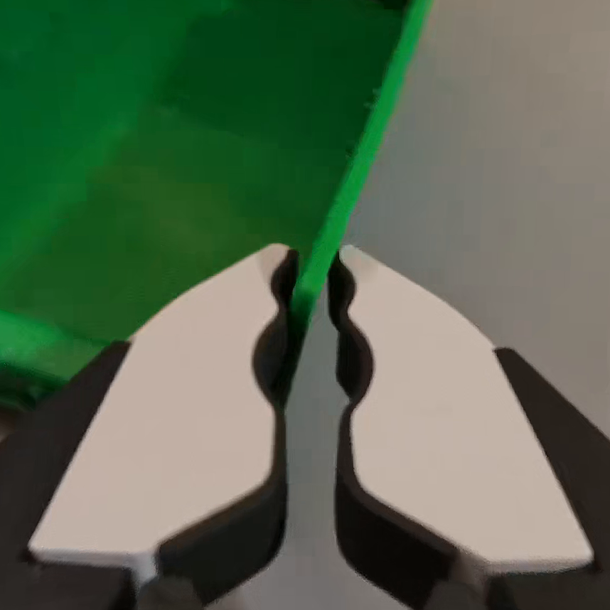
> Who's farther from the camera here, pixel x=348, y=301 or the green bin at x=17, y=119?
The green bin at x=17, y=119.
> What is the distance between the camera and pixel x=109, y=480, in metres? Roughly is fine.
Approximately 0.07 m.
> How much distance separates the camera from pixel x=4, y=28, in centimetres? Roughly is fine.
Approximately 27 cm.
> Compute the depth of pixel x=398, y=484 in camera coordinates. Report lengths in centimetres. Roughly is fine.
Approximately 7 cm.
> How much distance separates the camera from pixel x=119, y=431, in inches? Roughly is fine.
Approximately 3 in.
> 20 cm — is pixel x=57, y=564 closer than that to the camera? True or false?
True.
